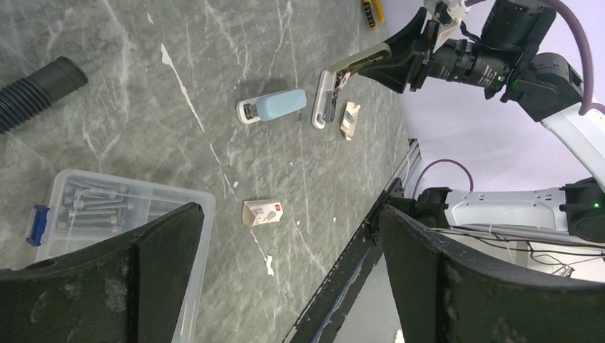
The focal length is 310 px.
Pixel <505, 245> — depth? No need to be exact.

93 centimetres

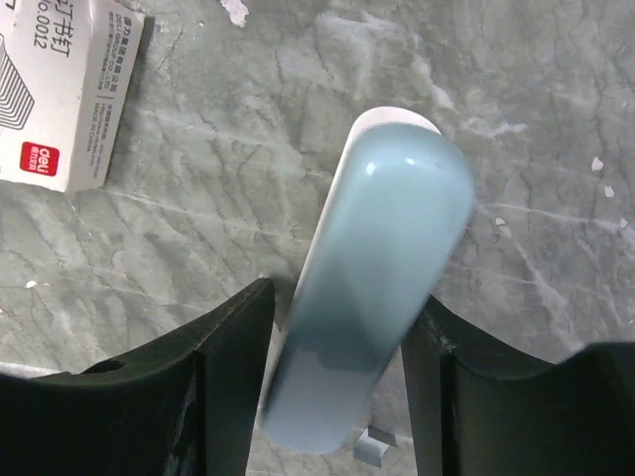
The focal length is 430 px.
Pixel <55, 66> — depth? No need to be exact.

11 centimetres

